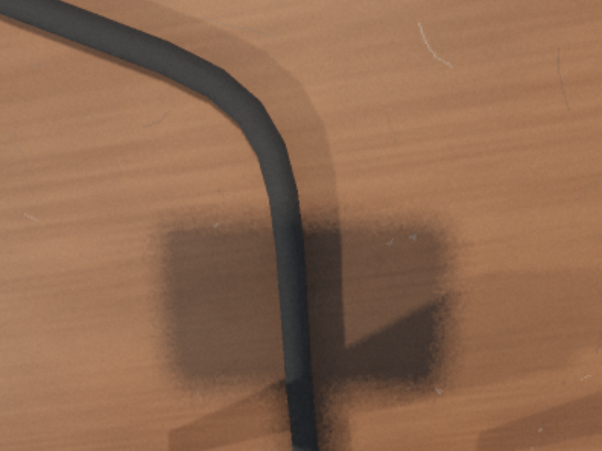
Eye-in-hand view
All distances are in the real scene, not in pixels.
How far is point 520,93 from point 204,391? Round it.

Somewhere around 10cm.

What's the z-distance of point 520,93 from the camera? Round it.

Its depth is about 11cm.

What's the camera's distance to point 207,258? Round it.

About 11cm.

